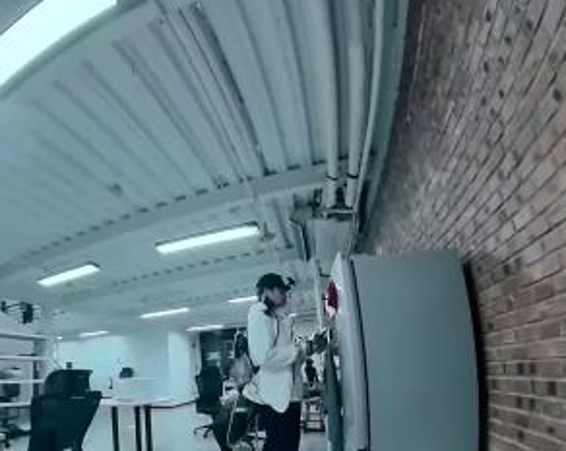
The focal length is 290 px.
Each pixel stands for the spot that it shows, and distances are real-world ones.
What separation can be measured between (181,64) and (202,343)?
3525 millimetres

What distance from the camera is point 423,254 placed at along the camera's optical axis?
1.356 m

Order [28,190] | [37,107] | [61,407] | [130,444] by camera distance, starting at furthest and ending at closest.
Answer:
[130,444], [28,190], [37,107], [61,407]

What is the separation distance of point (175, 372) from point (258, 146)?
3.168m

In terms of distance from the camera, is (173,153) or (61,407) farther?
(173,153)

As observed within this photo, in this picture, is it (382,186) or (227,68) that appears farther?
(382,186)

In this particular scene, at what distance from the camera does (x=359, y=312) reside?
4.143 ft

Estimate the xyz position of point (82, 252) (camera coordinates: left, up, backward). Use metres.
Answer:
(2.535, -0.192, -3.265)

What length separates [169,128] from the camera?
2327 millimetres

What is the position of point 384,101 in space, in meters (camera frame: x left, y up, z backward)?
(-0.677, 0.825, -2.077)

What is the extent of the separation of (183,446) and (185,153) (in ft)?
11.381

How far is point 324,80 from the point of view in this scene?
5.862 ft

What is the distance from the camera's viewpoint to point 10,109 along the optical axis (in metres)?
1.591

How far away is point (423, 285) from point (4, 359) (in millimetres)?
5046

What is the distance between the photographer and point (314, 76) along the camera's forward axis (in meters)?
2.190

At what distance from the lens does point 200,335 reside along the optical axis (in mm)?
4026

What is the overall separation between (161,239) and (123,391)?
2022 mm

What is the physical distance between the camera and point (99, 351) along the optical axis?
3.551 meters

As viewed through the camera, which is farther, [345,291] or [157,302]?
[157,302]

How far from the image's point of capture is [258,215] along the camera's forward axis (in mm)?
3578

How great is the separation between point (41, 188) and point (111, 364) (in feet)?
9.004

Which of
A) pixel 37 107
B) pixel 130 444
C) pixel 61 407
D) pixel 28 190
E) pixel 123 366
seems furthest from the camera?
pixel 123 366

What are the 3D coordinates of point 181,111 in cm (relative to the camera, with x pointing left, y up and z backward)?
(70.4, 89.5, -221.9)
